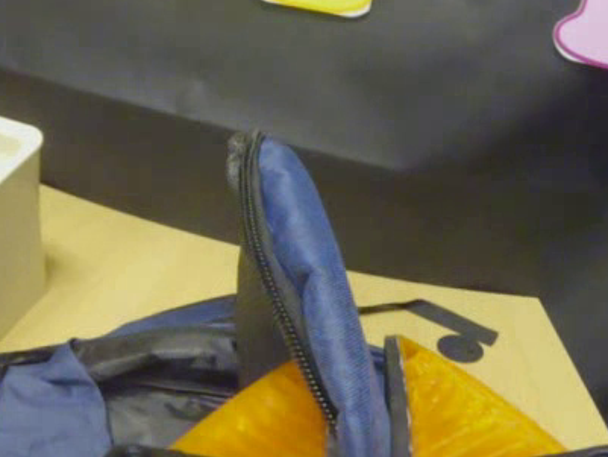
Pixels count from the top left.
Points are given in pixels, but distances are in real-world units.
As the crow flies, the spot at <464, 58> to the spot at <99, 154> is 48.7 centimetres.
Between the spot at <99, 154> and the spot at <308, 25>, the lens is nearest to the spot at <308, 25>.
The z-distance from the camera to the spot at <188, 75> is 56.1 centimetres.
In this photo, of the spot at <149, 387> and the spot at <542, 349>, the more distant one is the spot at <542, 349>.
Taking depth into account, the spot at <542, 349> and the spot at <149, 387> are 43.3 centimetres apart.
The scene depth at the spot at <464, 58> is 47.4 centimetres.
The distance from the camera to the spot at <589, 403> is 44.1 centimetres.
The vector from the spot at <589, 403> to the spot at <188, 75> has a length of 62.2 centimetres.
